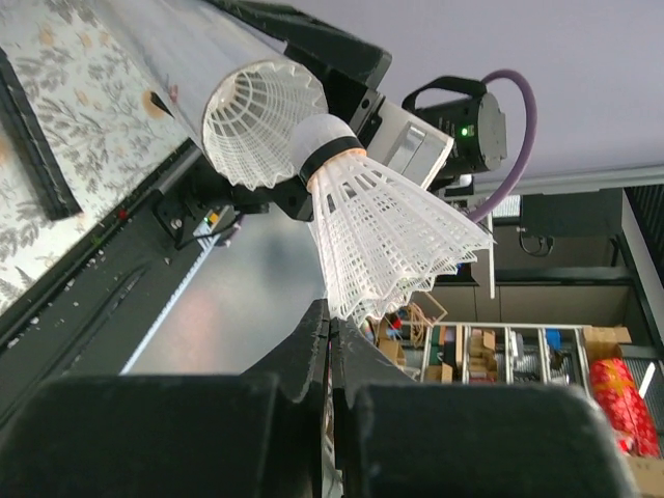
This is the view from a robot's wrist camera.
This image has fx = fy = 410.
**How far back from the lens is the shuttlecock at (384,218) in cm? Tell me briefly.**
It's about 14.1 cm away.

**How far does the shuttlecock at (384,218) sit from pixel (361,130) in cm? Tell me briefly.**
Roughly 13.7 cm.

**Compute the norm of the vector from pixel (84,340) to the white tube at (192,64). Answer in cm. Tell me briefly.**
It's about 37.9 cm.

**Estimate the distance from the camera to the white tube at (192,64). Answer in cm. Tell me briefly.**
It's about 18.3 cm away.

**Could you estimate how much farther pixel (583,255) is from the camera than pixel (291,200) in cm? Tell me briefly.**
Roughly 334.4 cm farther from the camera.

**is the camera less than 81 cm away from pixel (117,303)
Yes or no?**
Yes.

**So how far is pixel (603,327) from pixel (238,172) in cm? Tell me briefly.**
I get 433.7 cm.

